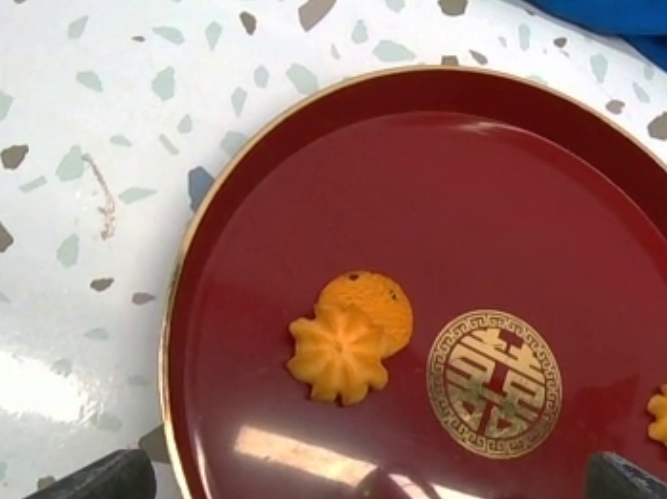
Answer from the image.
If a marble started at the dark red plate at (474,186) and rolled straight toward the left edge of the photo, would it cross the photo's centre line? Answer in JSON.

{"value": "yes"}

Someone sees this photo directly on a screen. Which half, left or right, should they look at to find the gold emblem? Answer in JSON.

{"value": "right"}

